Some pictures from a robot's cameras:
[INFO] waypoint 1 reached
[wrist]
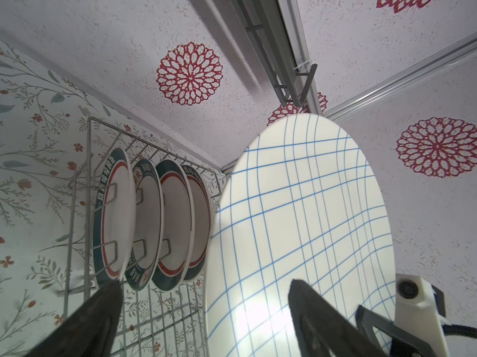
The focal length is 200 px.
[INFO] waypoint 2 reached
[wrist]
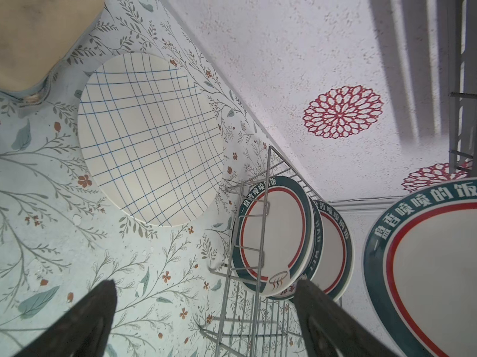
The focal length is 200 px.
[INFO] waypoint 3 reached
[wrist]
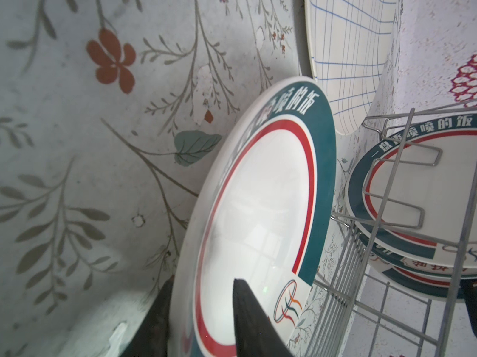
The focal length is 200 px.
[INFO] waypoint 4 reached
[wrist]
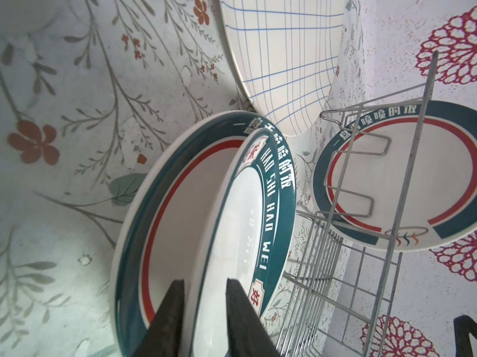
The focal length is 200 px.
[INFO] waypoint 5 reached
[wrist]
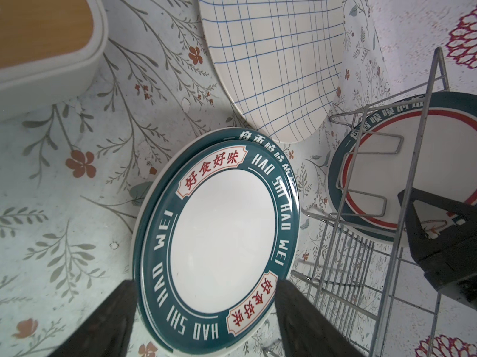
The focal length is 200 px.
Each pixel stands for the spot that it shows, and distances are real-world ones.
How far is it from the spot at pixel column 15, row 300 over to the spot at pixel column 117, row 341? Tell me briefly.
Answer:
I'd say 100 mm.
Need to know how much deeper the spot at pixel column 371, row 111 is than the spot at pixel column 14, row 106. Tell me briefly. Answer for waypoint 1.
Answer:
Estimated 512 mm.
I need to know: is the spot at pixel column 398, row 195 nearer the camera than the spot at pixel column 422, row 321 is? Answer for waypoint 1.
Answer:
nope
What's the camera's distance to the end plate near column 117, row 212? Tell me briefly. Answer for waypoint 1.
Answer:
About 259 mm.
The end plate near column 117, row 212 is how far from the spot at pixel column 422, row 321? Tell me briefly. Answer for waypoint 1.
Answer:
Looks like 384 mm.
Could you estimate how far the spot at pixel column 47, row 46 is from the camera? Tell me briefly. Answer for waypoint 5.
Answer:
Depth: 65 mm.
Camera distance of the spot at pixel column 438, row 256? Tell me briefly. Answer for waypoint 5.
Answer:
I'd say 209 mm.
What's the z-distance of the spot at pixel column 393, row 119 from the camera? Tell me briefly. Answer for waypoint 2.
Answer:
It's roughly 559 mm from the lens.
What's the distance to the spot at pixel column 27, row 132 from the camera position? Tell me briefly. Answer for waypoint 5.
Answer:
I'd estimate 100 mm.
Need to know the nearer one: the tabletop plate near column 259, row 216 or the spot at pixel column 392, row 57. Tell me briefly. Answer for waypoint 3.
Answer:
The tabletop plate near column 259, row 216, I think.
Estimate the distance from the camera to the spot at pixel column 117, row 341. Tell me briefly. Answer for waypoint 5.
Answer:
Maybe 68 mm.
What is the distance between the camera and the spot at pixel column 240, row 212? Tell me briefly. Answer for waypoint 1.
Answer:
Roughly 142 mm from the viewpoint.
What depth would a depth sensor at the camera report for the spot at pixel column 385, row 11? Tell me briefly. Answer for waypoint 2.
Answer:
Depth: 380 mm.
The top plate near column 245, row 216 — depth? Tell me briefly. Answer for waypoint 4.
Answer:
It's about 186 mm away.
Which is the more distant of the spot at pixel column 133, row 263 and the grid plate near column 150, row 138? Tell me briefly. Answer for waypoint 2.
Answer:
It's the grid plate near column 150, row 138.
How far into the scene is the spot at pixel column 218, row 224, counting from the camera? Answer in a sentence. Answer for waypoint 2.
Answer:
The camera is 382 mm from the spot at pixel column 218, row 224.
